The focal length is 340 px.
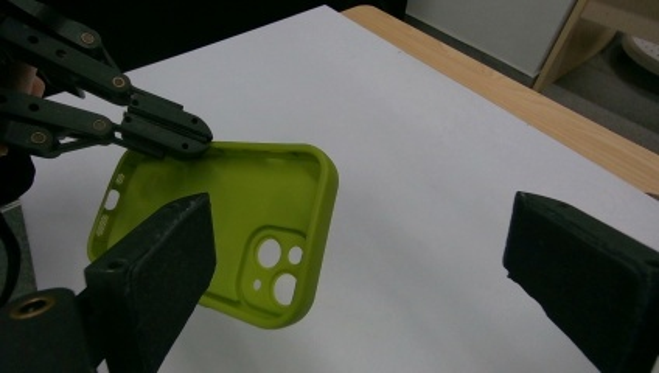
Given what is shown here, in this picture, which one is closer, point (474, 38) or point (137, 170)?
point (137, 170)

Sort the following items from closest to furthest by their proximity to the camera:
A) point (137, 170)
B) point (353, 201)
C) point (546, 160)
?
point (137, 170) → point (353, 201) → point (546, 160)

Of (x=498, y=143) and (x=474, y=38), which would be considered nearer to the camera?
(x=498, y=143)

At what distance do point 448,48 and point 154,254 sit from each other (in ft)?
1.890

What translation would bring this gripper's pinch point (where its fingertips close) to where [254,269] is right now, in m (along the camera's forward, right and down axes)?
(0.038, -0.042, 0.031)

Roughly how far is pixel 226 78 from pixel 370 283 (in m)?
0.342

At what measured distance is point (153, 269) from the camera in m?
0.064

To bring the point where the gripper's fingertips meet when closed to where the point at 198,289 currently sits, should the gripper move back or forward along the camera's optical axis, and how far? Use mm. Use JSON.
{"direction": "back", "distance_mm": 29}

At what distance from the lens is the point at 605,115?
133.7 centimetres

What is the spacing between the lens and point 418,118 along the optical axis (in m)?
0.402

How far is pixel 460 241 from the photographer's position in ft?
0.976

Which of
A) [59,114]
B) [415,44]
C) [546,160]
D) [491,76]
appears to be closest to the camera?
[59,114]

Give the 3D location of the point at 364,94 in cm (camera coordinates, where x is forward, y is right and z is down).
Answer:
(43.4, 4.6, -11.8)

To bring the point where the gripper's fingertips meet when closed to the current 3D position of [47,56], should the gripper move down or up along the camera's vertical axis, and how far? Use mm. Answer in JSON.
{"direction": "up", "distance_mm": 63}

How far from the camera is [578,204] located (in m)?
0.320

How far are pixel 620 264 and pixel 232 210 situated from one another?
145mm

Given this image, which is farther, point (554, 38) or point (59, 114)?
point (554, 38)

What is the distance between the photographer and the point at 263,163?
16.4 centimetres

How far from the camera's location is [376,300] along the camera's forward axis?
26.6 centimetres

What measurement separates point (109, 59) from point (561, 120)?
480 mm

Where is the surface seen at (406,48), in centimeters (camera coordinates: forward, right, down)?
(53.6, 12.4, -21.8)

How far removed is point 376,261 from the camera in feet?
0.941

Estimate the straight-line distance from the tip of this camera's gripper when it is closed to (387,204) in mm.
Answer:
218

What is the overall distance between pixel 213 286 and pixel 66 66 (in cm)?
11.9

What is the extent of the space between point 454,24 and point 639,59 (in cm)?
79.3

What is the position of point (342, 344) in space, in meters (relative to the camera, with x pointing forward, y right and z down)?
(0.246, 0.010, 0.116)

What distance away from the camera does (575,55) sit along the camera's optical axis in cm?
143.1
